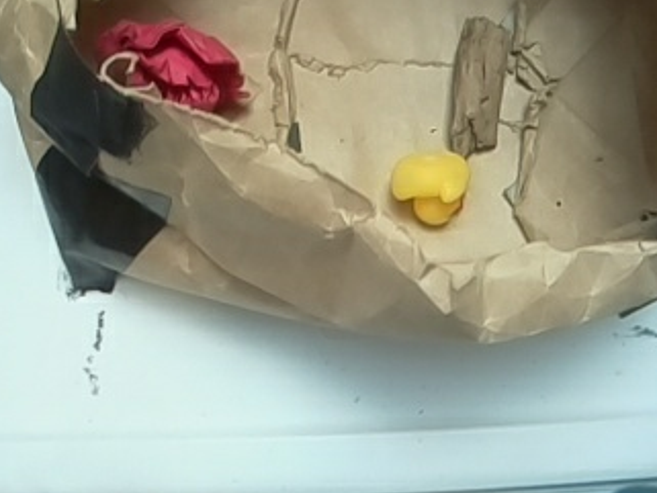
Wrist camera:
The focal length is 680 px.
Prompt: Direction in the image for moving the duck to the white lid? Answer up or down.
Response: Down

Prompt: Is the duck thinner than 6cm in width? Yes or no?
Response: Yes

